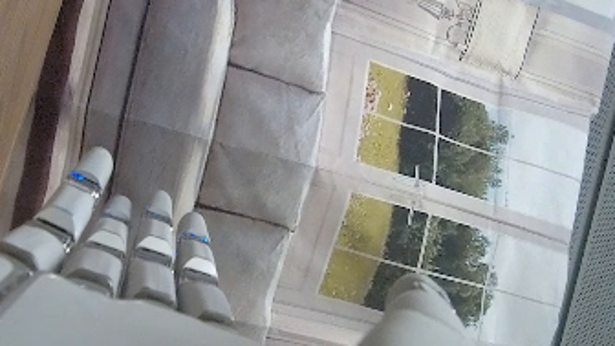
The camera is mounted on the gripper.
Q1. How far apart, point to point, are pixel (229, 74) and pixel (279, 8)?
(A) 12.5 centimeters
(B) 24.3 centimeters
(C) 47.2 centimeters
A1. A

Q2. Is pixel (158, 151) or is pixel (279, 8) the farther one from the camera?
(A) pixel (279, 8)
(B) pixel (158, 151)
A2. A

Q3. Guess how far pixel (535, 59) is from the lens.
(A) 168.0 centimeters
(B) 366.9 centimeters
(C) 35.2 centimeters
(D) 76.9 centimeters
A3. D

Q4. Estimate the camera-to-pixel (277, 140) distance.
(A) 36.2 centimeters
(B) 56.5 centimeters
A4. B

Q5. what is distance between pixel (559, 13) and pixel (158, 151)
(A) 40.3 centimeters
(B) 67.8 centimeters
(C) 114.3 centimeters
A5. B

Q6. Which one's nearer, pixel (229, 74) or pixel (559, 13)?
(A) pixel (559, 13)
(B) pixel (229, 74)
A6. B

